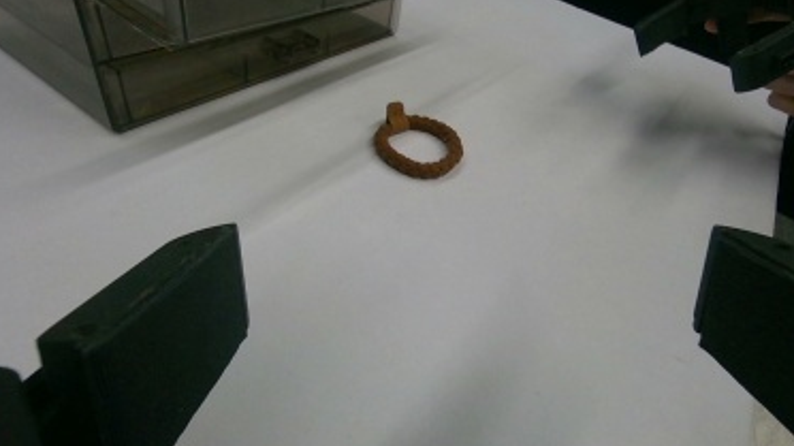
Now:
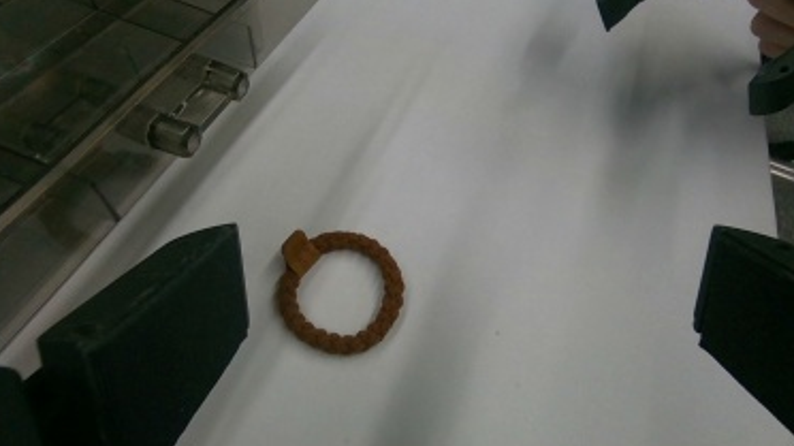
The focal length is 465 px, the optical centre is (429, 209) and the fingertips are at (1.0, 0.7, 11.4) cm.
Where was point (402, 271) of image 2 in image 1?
[464, 150]
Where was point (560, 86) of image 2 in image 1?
[600, 104]
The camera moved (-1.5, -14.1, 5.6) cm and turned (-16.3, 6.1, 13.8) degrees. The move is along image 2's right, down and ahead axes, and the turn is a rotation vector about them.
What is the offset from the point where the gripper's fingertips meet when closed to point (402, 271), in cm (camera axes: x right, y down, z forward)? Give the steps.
In image 1: (464, 150)
Lens distortion: small
Corrected for the turn = (464, 150) rotated by (16.3, -6.1, -13.8) degrees = (382, 7)
Parallax in y = 7 - 271 = -264 px
Pixels from centre = 7 - 209 = -202 px
Depth = (focal length × move down - pixels from centre × move ahead) / parallax = (465 × (-14.1) - (-202) × 5.6) / (-264) = (-6556.5 - (-1131.2)) / (-264) = -5425.3 / (-264) = 20.6 cm
Right of the camera = (x - centre x) × depth / focal length = (402 - 429) × 20.6 / 465 = -1.2 cm
Down from the camera = (y - centre y) × depth / focal length = (271 - 209) × 20.6 / 465 = 2.7 cm
From the fingertips = (right, down, depth) - fingertips = (-1.2, 2.7, 20.6) - (1.0, 0.7, 11.4) = (-2.2, 2.0, 9.2) cm
Between the fingers? no
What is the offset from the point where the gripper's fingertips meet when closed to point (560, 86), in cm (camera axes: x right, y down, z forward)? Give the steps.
In image 1: (600, 104)
Lens distortion: small
Corrected for the turn = (600, 104) rotated by (16.3, -6.1, -13.8) degrees = (514, -79)
Parallax in y = -79 - 86 = -165 px
Pixels from centre = -79 - 209 = -288 px
Depth = (focal length × move down - pixels from centre × move ahead) / parallax = (465 × (-14.1) - (-288) × 5.6) / (-165) = (-6556.5 - (-1612.8)) / (-165) = -4943.7 / (-165) = 30.0 cm
Right of the camera = (x - centre x) × depth / focal length = (560 - 429) × 30.0 / 465 = 8.5 cm
Down from the camera = (y - centre y) × depth / focal length = (86 - 209) × 30.0 / 465 = -7.9 cm
From the fingertips = (right, down, depth) - fingertips = (8.5, -7.9, 30.0) - (1.0, 0.7, 11.4) = (7.5, -8.6, 18.6) cm
Between the fingers? no
